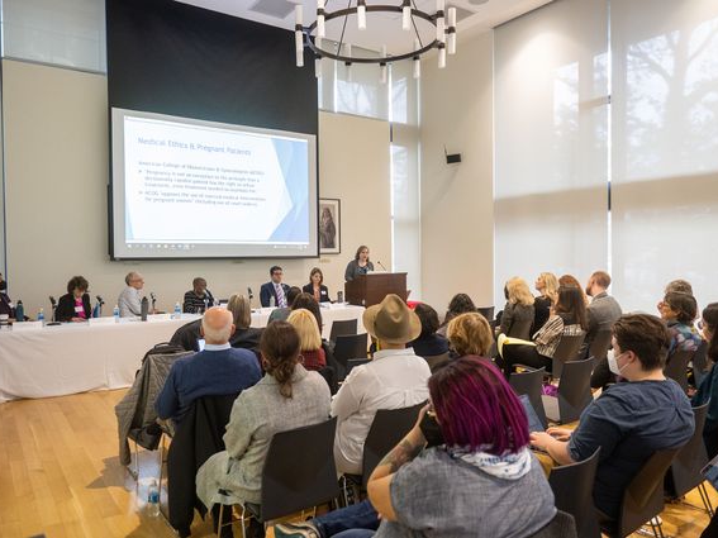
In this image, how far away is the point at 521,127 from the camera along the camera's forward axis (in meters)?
8.98

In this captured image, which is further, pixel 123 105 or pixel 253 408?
pixel 123 105

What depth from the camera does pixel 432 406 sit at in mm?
1298

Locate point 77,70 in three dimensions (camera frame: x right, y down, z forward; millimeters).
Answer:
(-3836, -2712, 7221)

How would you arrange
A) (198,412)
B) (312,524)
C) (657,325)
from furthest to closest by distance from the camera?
(198,412) → (657,325) → (312,524)

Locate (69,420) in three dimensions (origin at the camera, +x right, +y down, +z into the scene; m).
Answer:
(-2.49, 1.30, 4.54)

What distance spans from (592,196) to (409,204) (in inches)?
146

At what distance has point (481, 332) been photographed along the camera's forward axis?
2863 mm

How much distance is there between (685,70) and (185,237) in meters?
7.06

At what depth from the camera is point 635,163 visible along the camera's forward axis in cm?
751

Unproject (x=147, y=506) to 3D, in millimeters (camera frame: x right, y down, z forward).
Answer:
(-1199, 1349, 3011)

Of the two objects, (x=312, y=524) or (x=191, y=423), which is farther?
(x=191, y=423)

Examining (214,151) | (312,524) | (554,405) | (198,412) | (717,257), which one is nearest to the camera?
(312,524)

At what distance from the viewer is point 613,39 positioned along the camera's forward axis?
7696mm

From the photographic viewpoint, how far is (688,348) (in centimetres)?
376

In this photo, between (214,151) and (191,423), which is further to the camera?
(214,151)

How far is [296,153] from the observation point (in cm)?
883

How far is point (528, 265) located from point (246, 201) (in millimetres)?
4708

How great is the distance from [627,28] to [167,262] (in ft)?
23.9

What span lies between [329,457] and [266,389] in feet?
1.32

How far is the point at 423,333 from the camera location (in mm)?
3658

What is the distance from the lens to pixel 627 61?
755 centimetres

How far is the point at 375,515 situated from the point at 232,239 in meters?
6.88
